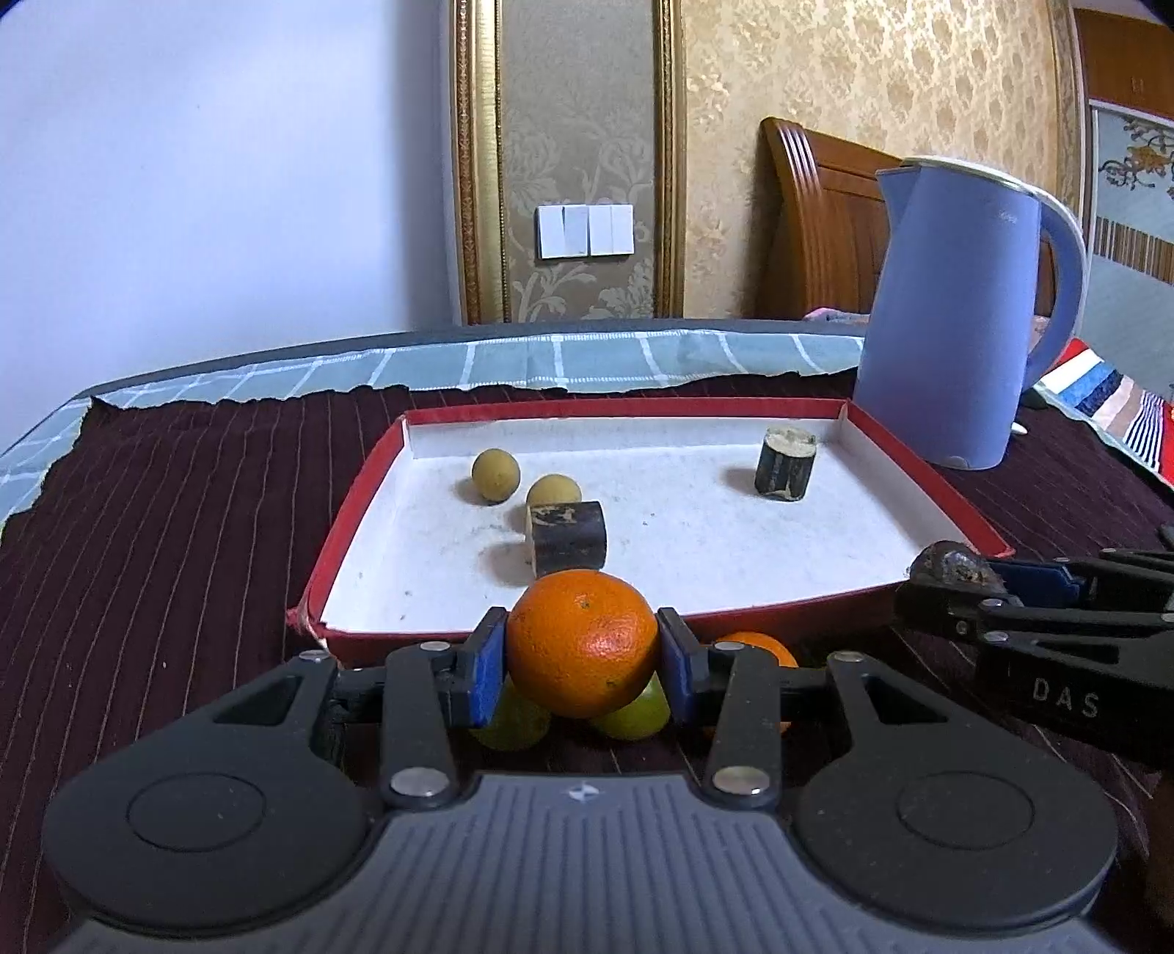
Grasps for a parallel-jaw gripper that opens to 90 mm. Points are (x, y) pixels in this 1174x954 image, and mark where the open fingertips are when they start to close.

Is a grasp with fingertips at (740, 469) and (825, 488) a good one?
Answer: Yes

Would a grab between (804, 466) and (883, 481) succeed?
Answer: No

